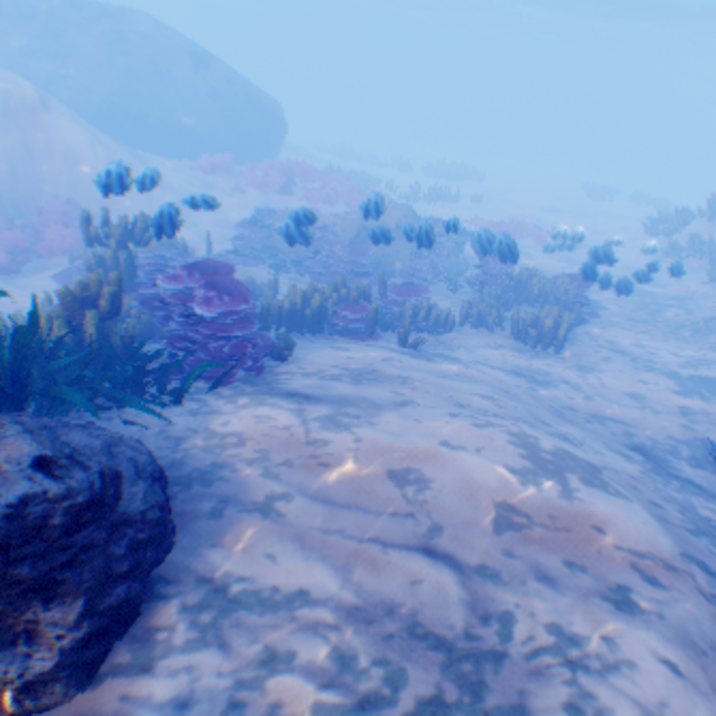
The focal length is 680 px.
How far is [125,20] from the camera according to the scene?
29.7m

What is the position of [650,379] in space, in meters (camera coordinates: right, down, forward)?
(5.73, 0.42, 12.62)

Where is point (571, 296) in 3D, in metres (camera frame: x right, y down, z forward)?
(5.06, -1.44, 15.41)

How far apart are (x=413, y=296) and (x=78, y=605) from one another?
10.7 metres

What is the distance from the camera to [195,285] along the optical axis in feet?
28.9

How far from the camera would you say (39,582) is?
3620 mm

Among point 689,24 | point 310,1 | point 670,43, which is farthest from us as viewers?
point 310,1

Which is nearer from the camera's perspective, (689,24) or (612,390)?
(612,390)

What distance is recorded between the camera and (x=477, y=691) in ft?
11.9

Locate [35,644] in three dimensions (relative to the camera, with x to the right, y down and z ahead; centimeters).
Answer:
(-153, 139, 358)

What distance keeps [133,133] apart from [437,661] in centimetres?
2935

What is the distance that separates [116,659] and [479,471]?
122 inches

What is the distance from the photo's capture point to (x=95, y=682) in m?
3.70

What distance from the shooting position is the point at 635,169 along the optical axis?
72.5 metres

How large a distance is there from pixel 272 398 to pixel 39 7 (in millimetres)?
29801

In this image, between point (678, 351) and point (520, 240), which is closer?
point (678, 351)

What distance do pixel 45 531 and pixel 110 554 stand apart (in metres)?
0.52

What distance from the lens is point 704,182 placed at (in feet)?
216

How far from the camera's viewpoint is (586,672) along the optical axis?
378 cm

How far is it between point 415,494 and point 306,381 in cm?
305

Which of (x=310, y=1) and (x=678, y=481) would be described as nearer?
(x=678, y=481)

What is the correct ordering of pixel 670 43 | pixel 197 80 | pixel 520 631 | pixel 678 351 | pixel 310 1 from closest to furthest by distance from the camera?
pixel 520 631 → pixel 678 351 → pixel 197 80 → pixel 670 43 → pixel 310 1

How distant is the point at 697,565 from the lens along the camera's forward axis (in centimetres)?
541
